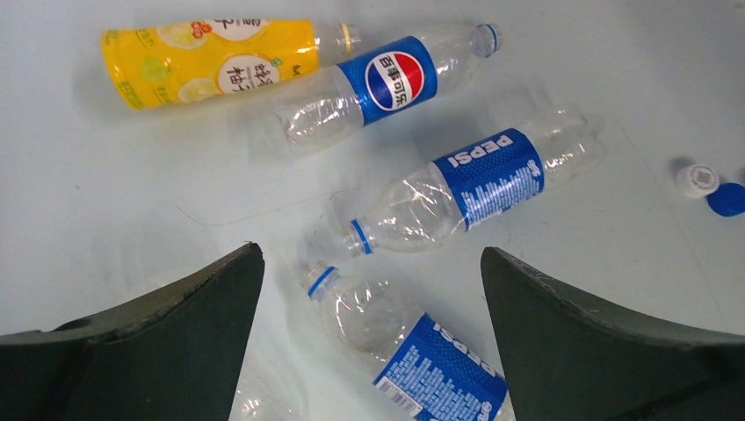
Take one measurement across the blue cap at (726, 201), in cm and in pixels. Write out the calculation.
True span: about 3.0 cm
Endpoints: (726, 183), (726, 216)
Span in the image = 216 - 183 = 33 px
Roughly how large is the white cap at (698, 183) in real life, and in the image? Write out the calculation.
True span: about 3.0 cm
Endpoints: (691, 165), (703, 196)
Span in the image = sqrt((703 - 691)^2 + (196 - 165)^2) = 33 px
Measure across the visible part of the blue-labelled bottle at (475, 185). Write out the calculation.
True span: about 5.9 cm
Endpoints: (457, 150), (491, 216)
Span in the image = sqrt((491 - 457)^2 + (216 - 150)^2) = 74 px
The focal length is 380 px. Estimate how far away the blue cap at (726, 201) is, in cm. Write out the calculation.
Depth = focal length * true span / span in the image = 380 * 3.0 / 33 = 34.5 cm
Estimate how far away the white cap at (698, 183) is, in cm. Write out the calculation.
Depth = focal length * true span / span in the image = 380 * 3.0 / 33 = 34.5 cm
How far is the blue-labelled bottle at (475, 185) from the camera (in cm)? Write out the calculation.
Depth = focal length * true span / span in the image = 380 * 5.9 / 74 = 30.3 cm
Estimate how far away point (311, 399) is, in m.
0.295
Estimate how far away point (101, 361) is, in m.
0.068
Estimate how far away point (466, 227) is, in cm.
30.3
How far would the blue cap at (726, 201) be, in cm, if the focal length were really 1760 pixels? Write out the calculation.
Depth = focal length * true span / span in the image = 1760 * 3.0 / 33 = 160.0 cm
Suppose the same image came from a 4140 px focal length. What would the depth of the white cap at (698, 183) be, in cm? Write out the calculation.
Depth = focal length * true span / span in the image = 4140 * 3.0 / 33 = 376.4 cm
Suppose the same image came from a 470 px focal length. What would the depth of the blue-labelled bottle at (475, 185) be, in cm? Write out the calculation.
Depth = focal length * true span / span in the image = 470 * 5.9 / 74 = 37.5 cm
